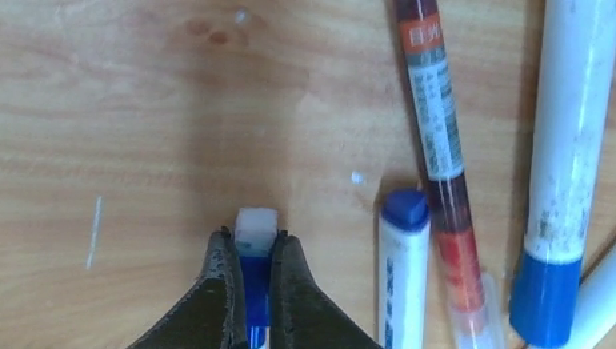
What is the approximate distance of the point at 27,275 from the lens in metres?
0.153

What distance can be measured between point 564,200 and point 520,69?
0.034 metres

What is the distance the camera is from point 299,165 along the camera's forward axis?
148 mm

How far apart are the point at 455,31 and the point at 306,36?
3.5 centimetres

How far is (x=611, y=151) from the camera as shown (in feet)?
0.517

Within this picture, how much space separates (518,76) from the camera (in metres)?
0.144

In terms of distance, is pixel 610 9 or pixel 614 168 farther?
pixel 614 168

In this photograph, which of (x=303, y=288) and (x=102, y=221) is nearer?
(x=303, y=288)

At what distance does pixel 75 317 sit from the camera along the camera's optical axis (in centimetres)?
16.2

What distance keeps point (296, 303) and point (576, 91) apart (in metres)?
0.081

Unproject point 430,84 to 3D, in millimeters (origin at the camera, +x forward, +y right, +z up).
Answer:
(132, 27, 20)

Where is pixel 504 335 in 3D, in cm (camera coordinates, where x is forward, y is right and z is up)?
(18.4, 6.1, -5.0)

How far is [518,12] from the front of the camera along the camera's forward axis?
137 millimetres

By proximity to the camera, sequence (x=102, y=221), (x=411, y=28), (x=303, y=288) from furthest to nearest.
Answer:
(x=102, y=221)
(x=411, y=28)
(x=303, y=288)

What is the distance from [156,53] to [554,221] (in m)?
0.106

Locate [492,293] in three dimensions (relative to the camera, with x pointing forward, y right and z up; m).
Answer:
(0.173, 0.054, -0.035)

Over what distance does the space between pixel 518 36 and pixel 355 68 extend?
39mm

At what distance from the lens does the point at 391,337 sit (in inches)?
6.57

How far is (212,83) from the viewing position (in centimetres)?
13.5

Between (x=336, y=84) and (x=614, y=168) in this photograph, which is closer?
(x=336, y=84)

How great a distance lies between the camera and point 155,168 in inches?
5.64

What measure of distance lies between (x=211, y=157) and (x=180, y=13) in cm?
3.6

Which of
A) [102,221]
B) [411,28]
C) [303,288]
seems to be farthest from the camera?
[102,221]
